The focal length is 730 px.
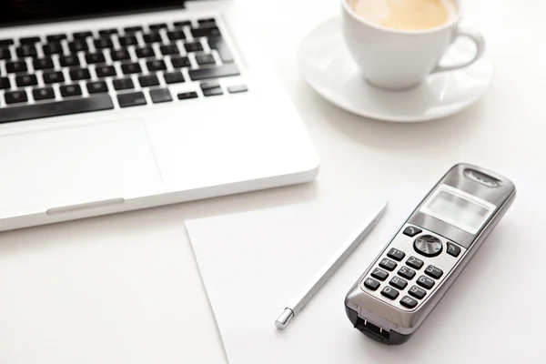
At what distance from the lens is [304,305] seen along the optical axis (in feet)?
1.55

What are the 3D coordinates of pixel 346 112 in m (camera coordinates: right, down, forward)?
(0.06, -0.06, 0.64)

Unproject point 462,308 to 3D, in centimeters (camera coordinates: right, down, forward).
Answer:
(12, 8, 48)

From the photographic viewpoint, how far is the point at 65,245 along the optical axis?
0.50 metres

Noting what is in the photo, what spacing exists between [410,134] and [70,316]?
32 cm

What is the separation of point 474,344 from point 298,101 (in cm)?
28

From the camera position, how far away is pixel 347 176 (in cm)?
58

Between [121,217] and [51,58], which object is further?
[51,58]

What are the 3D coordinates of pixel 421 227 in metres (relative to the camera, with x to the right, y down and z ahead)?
(0.10, 0.03, 0.48)

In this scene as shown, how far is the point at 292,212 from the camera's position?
0.54m

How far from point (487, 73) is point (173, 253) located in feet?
1.10

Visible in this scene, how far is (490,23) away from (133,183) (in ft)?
1.45

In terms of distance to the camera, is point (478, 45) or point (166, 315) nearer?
point (166, 315)

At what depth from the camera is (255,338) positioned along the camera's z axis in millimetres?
449

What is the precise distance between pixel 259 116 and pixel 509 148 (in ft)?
0.69

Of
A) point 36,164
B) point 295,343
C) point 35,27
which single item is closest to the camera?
point 295,343

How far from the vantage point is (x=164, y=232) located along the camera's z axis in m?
0.52

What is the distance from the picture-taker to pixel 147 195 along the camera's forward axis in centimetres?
52

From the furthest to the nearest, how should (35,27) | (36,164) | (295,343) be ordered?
(35,27) > (36,164) > (295,343)

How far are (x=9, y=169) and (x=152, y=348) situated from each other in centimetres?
18

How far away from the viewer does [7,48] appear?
2.05 ft

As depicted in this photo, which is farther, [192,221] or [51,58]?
[51,58]

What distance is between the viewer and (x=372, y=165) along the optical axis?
59cm
